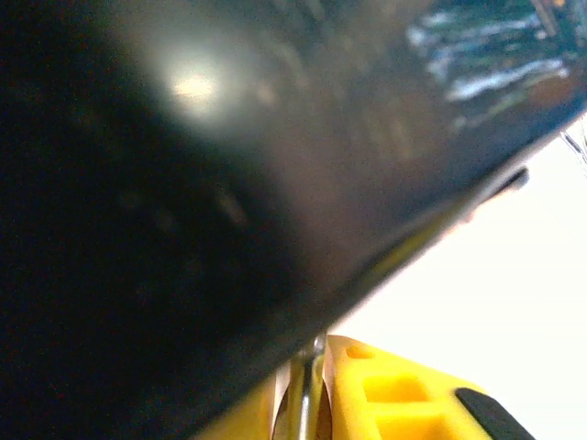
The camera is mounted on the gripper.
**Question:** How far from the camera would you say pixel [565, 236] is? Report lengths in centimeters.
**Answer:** 22.9 centimeters

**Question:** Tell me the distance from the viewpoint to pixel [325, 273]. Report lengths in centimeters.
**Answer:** 12.0 centimeters

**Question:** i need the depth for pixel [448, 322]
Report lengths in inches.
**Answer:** 5.9 inches

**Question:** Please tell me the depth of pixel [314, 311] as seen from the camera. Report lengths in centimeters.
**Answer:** 11.3 centimeters

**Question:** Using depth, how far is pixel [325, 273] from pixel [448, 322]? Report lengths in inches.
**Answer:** 2.6 inches

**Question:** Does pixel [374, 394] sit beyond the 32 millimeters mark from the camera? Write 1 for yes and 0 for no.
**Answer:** 1

